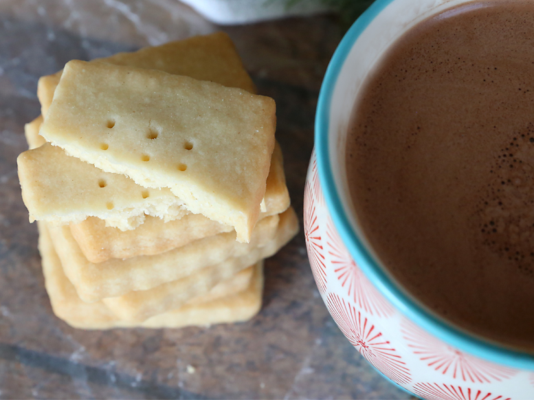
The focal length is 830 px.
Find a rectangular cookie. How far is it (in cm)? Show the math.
Location: (159, 264)
Edges: (67, 274), (295, 231)
Apparent span = √((295 - 67)² + (274 - 231)²) = 232 px
True span ≈ 6.3 cm
Distance = focal length × true span / apparent span = 830 × 6.3 / 232 = 22.5 cm
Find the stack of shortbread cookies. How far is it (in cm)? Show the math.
Location: (156, 187)
Edges: (152, 326), (162, 45)
Apparent span = √((162 - 152)² + (326 - 45)²) = 281 px
True span ≈ 7.1 cm
Distance = focal length × true span / apparent span = 830 × 7.1 / 281 = 21.0 cm
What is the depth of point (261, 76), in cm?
27.8
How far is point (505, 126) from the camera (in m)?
0.20
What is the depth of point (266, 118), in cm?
21.0
